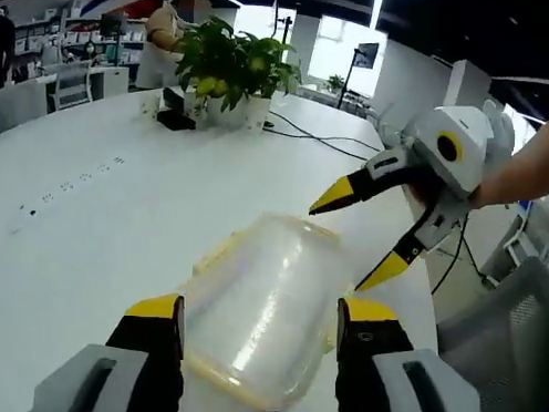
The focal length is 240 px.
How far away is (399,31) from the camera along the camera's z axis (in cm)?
377.3

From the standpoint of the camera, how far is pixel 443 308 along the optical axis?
1.294 metres

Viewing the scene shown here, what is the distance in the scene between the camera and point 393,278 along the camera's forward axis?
30.3 cm

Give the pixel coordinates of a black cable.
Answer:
[325,138]

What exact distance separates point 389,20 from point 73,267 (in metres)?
6.221

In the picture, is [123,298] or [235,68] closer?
[123,298]

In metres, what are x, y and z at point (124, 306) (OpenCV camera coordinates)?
(-0.143, 0.101, 0.179)

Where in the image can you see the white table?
[44, 238]

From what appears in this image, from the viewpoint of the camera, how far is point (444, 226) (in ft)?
0.555

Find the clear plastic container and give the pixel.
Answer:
[266,310]

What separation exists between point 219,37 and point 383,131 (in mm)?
3697

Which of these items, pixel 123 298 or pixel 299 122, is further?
pixel 299 122

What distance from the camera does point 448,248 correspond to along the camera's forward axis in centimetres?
192.5

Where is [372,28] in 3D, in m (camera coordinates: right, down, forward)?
(2.381, -4.068, 3.930)

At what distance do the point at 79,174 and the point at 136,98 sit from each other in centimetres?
67.1

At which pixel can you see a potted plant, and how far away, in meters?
(232, 67), 0.529 meters

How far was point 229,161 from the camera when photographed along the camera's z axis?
480 millimetres

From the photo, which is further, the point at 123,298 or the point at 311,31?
the point at 311,31

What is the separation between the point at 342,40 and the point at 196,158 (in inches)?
224.85

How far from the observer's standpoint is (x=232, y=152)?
52.1 centimetres

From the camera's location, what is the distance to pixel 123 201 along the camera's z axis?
29.7 cm
